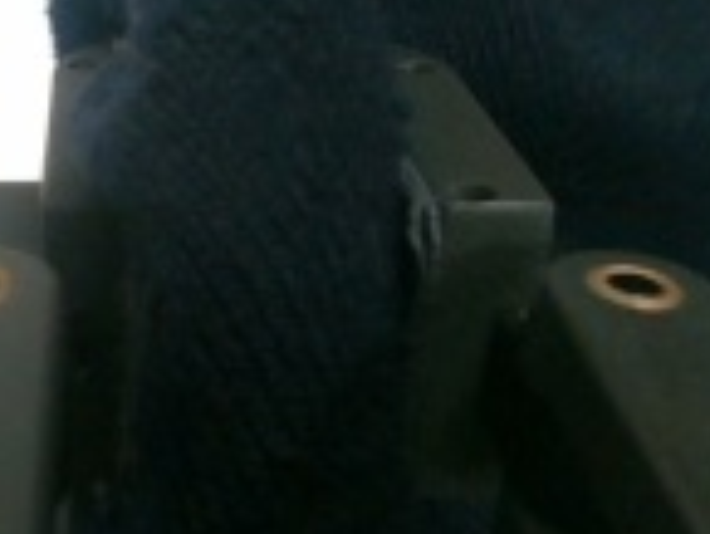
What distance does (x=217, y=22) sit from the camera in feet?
0.281

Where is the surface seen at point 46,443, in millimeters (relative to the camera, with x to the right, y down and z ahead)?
(-19, 11, 63)

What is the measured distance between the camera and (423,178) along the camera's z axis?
89 millimetres

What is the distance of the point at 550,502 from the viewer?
7.9cm

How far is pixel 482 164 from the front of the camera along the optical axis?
0.092m

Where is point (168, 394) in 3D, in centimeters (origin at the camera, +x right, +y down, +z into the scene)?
(-1.5, 1.0, 8.3)

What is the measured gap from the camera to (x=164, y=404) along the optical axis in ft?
0.273

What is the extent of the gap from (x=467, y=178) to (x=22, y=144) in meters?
0.090

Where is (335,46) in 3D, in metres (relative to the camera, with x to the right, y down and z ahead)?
(-0.002, -0.018, 0.088)

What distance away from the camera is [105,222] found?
85 mm

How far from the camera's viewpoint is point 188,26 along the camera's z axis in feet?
0.281

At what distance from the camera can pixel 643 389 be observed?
7.2cm

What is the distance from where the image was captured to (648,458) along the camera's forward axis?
6.7cm
